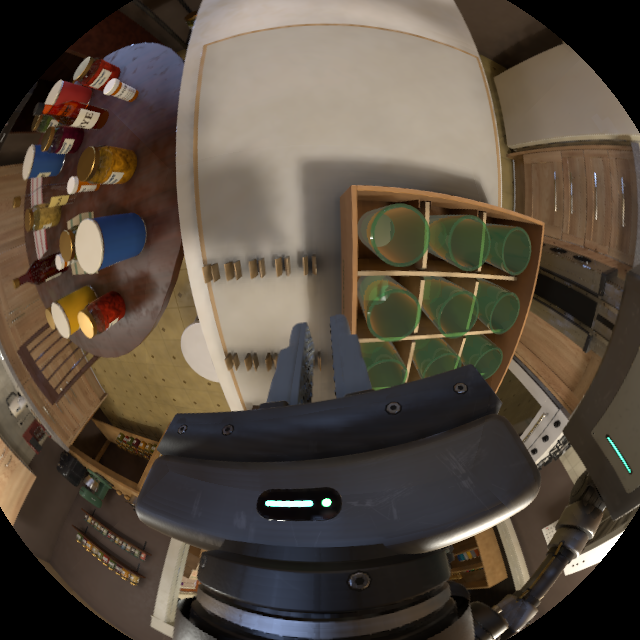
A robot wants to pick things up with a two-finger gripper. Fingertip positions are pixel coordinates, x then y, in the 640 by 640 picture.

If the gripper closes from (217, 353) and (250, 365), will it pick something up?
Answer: No

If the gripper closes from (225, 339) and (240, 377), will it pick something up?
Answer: Yes

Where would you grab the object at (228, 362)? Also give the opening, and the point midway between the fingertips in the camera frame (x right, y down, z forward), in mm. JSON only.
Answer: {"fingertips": [[231, 374], [235, 342]], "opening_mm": 61, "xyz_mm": [-126, 57, 304]}

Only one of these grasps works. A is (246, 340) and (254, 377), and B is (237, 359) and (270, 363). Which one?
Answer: A

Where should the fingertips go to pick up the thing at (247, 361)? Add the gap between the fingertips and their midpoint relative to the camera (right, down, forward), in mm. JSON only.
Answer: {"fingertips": [[248, 340], [256, 376]], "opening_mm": 63, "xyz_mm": [-96, 56, 303]}

